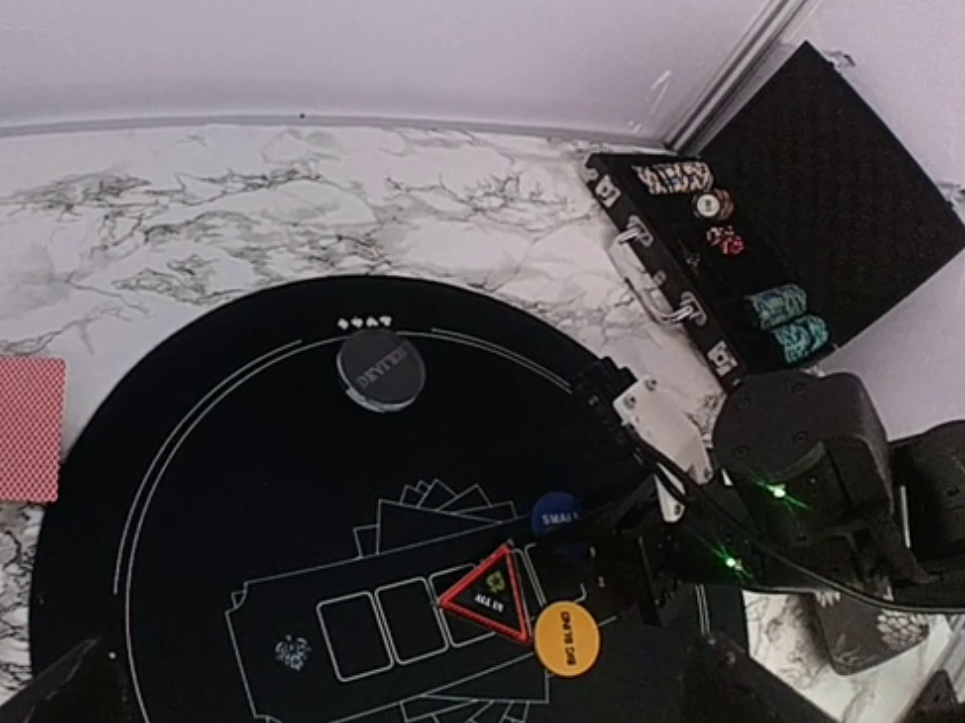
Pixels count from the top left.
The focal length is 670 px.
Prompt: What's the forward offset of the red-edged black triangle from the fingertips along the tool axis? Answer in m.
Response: Something like 0.22 m.

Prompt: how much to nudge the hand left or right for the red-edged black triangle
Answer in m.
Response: Approximately 0.05 m right.

